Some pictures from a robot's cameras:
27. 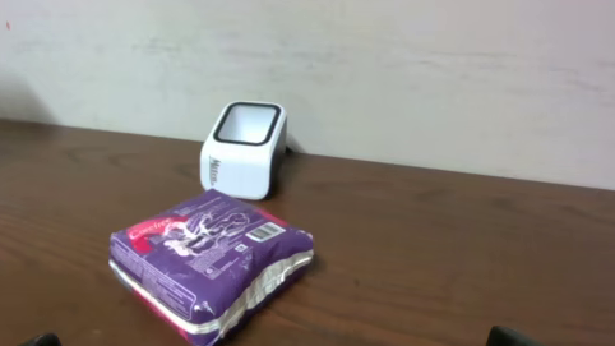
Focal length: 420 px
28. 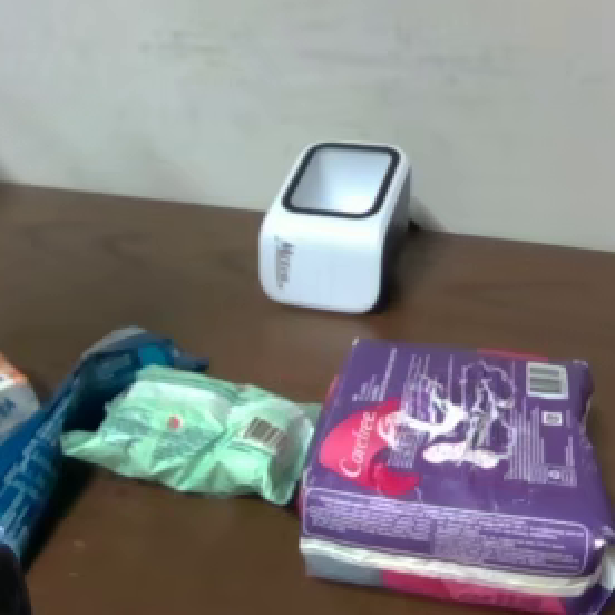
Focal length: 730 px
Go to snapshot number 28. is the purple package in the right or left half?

right

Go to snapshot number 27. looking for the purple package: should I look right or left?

left

